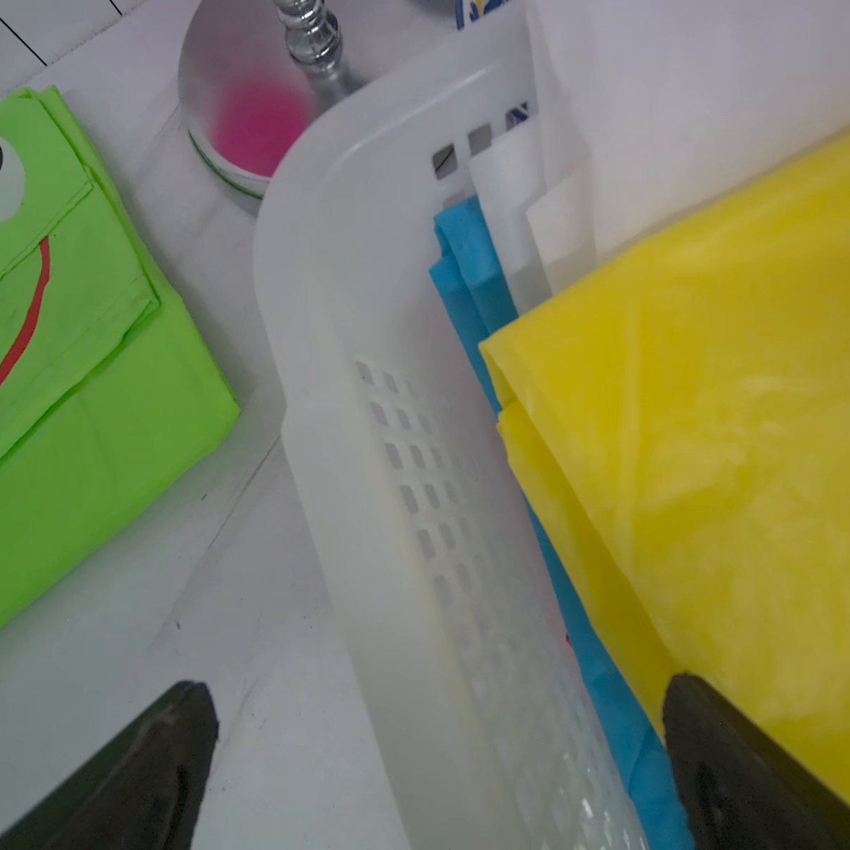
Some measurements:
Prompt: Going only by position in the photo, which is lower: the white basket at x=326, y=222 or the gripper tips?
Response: the gripper tips

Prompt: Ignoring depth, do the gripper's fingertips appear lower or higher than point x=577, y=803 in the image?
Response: higher

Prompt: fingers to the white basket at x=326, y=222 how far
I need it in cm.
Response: 10.4

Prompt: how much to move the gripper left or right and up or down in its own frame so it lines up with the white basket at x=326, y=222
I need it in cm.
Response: left by 2.3, then up by 7.7

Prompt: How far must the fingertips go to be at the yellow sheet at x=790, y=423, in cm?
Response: 9.4

